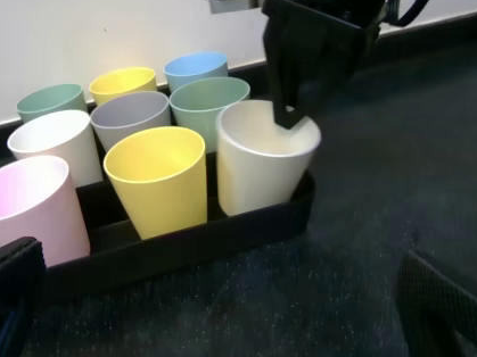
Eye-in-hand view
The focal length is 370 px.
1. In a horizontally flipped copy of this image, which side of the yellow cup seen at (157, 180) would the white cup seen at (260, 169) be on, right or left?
Left.
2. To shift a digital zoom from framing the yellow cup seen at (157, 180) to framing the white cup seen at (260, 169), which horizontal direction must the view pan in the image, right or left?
Right.
